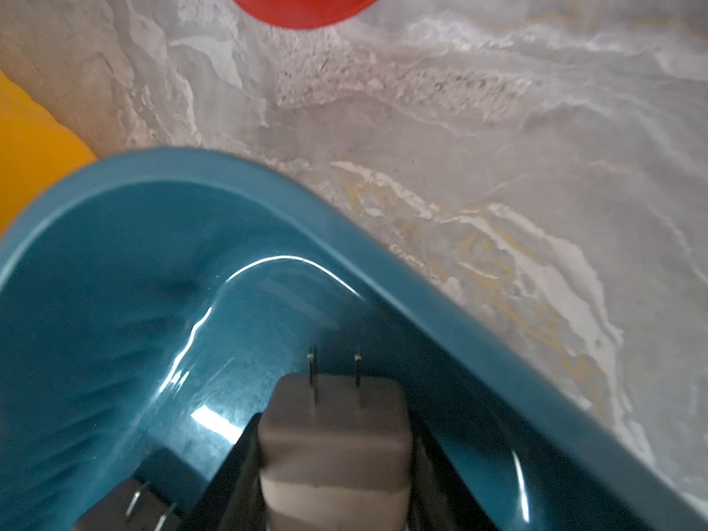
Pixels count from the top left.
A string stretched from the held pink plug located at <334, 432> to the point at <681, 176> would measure 12.4 centimeters.
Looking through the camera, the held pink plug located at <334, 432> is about 7.3 centimeters away.
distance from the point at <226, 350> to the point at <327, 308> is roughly 4.1 centimeters
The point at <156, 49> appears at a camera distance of 12.2 centimeters.
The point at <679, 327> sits 9.6 centimeters from the camera.
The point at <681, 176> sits 9.5 centimeters from the camera.
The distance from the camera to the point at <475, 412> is 9.9 centimeters.
